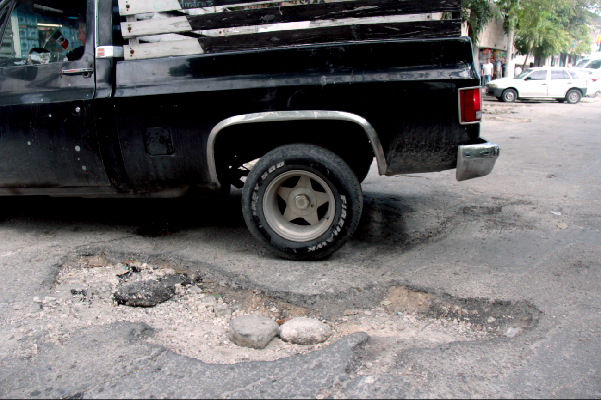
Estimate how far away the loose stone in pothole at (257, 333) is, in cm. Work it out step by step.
Endpoints: (228, 330), (278, 330)
Actual size ~ 25.2 cm
Apparent size = 278 - 228 = 50 px
Focal length ~ 440 px
Depth = focal length * actual size / apparent size = 440 * 25.2 / 50 = 221.8 cm
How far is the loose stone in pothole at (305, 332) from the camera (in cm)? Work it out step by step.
Endpoints: (279, 326), (330, 334)
Actual size ~ 26.3 cm
Apparent size = sqrt((330 - 279)**2 + (334 - 326)**2) = 52 px
Depth = focal length * actual size / apparent size = 440 * 26.3 / 52 = 222.5 cm
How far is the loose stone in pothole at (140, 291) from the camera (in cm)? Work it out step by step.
Endpoints: (114, 296), (174, 291)
Actual size ~ 36.0 cm
Apparent size = sqrt((174 - 114)**2 + (296 - 291)**2) = 60 px
Depth = focal length * actual size / apparent size = 440 * 36.0 / 60 = 264.0 cm
